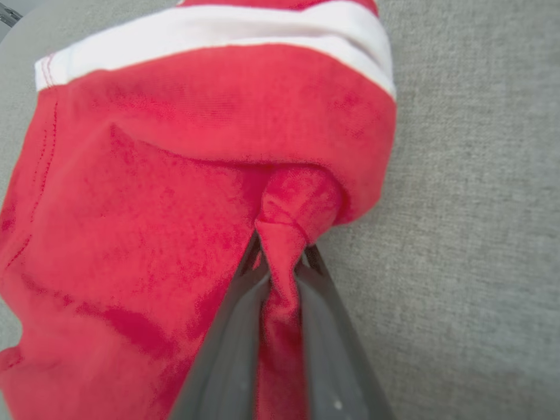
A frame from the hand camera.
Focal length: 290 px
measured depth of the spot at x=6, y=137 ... 0.24 meters
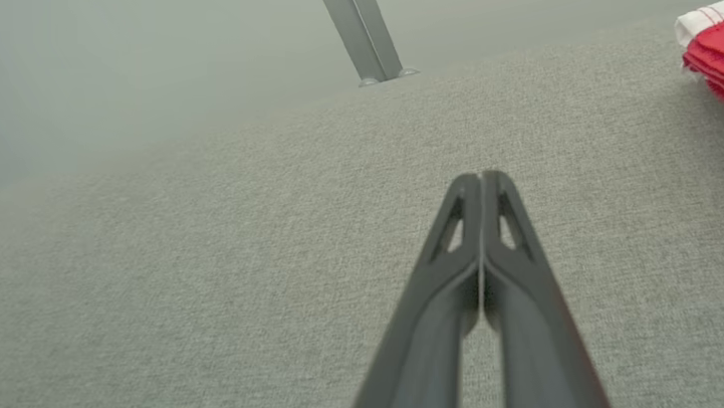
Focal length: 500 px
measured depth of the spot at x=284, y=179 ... 0.36 meters
